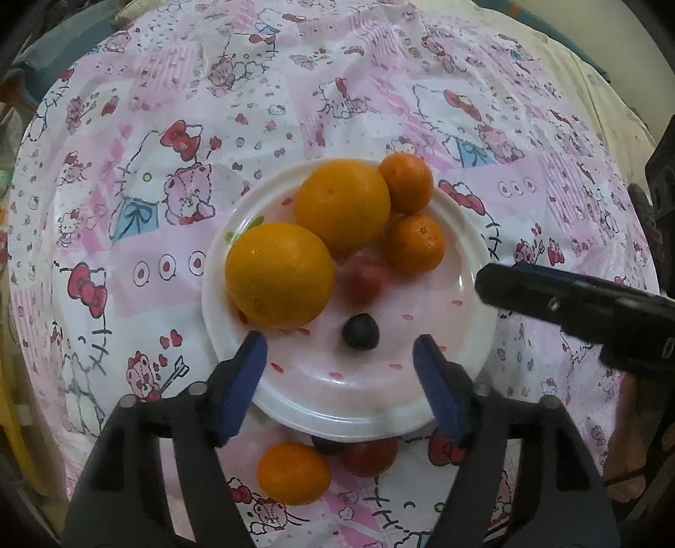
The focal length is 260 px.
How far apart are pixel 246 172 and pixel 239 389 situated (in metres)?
0.162

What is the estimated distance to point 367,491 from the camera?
13.2cm

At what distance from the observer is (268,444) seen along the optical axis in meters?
0.135

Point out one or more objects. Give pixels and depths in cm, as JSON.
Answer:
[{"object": "plate", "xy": [464, 253], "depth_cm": 18.3}]

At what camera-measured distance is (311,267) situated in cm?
13.4

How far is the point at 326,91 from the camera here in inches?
8.39

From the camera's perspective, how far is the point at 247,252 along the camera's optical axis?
12.7 centimetres

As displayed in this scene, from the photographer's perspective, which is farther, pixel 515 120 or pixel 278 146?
pixel 515 120

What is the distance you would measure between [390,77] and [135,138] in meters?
0.315

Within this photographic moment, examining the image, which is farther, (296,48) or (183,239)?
(296,48)

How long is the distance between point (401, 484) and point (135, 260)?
25.1 cm

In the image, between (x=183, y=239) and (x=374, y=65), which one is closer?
(x=183, y=239)

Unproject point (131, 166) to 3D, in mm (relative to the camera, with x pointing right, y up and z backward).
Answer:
(-197, 99, -173)

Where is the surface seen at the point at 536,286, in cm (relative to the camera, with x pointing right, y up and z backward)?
(7.5, -0.6, -7.8)

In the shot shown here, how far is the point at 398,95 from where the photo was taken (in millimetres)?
252

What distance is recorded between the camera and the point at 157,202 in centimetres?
16.5

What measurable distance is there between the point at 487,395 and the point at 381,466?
0.326 feet

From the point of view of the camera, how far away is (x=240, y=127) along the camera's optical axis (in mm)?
195
